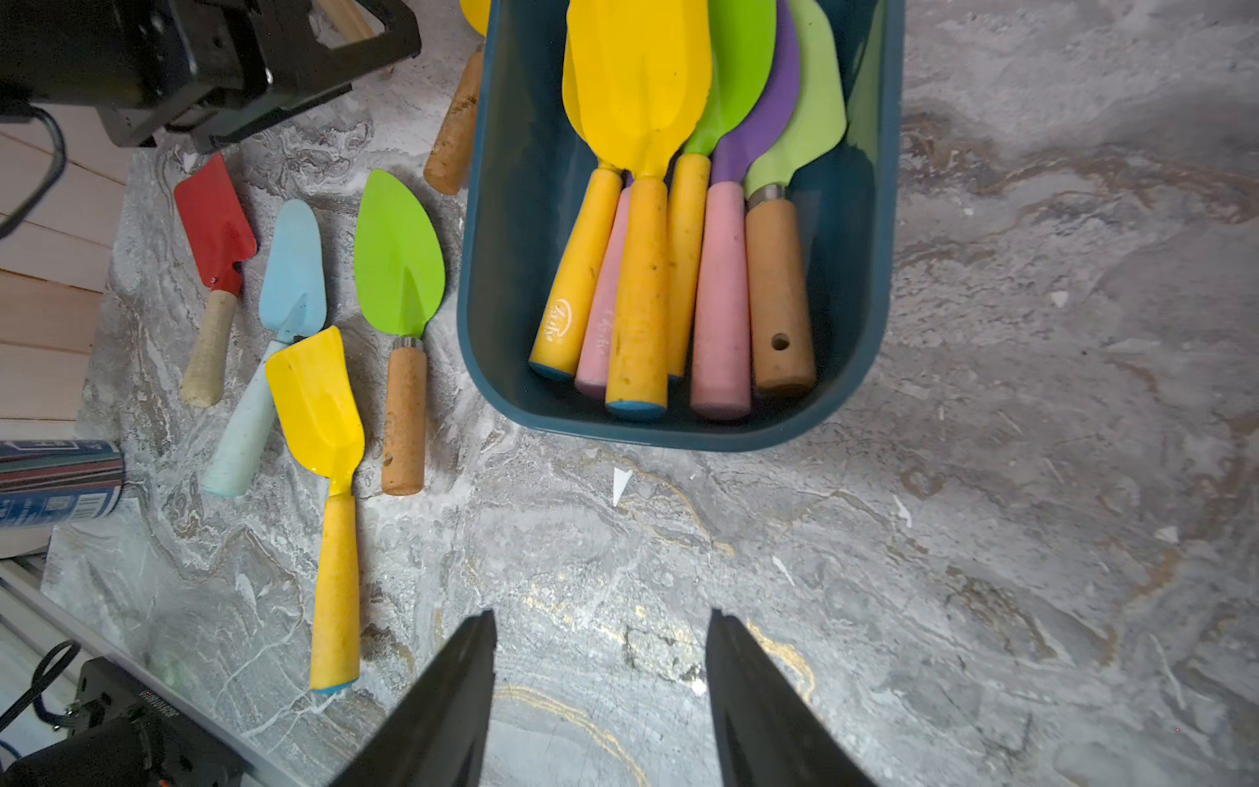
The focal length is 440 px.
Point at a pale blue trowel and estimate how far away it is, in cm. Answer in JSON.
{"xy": [295, 302], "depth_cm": 31.7}
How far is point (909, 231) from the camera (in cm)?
19.5
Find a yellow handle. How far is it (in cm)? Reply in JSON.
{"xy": [334, 641], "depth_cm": 25.3}
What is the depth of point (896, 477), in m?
0.188
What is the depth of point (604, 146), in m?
0.215
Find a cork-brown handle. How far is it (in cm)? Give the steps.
Pixel: (784, 367)
Endpoints: (774, 199), (786, 396)
Apparent size = sqrt((786 - 774)^2 + (396 - 199)^2) = 197 px
Real size ≈ 8.1 cm
Depth = focal length * real size / apparent size = 440 * 8.1 / 197 = 18.1 cm
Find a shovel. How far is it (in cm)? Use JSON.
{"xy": [308, 378], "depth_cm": 28.9}
